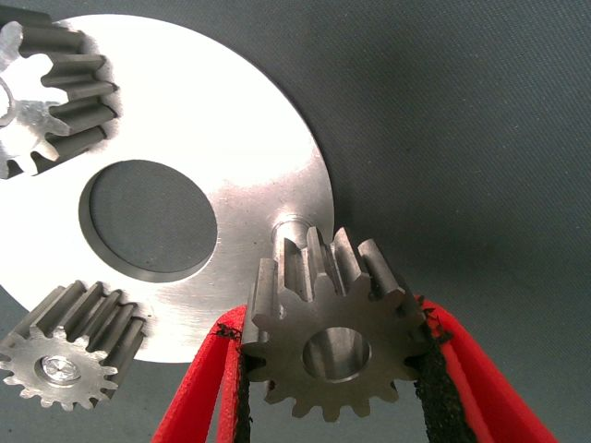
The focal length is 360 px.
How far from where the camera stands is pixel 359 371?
80mm

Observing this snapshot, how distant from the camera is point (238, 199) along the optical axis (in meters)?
0.129

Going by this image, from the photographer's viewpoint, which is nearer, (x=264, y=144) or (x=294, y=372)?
(x=294, y=372)

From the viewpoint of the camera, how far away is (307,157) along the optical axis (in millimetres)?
124

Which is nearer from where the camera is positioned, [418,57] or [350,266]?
[350,266]

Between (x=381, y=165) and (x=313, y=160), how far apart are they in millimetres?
27

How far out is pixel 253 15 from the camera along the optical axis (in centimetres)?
11.1

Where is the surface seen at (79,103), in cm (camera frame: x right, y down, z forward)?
(-6.4, -3.3, 10.2)

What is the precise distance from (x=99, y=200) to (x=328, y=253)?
98 millimetres

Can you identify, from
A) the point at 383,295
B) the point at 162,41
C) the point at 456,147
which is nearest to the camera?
the point at 383,295

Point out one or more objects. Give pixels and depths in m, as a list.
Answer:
- smaller gear [328, 346]: 0.086 m
- round silver plate [230, 138]: 0.120 m
- bare peg [292, 226]: 0.126 m

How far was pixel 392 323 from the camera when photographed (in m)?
0.075

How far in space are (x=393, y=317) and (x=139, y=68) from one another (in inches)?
4.08

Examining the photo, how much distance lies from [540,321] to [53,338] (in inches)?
7.86

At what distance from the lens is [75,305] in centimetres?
12.8

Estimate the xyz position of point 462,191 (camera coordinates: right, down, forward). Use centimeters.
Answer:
(6.3, -1.0, 13.7)

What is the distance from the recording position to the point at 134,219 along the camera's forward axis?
0.138 m

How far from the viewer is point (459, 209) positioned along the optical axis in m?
0.140
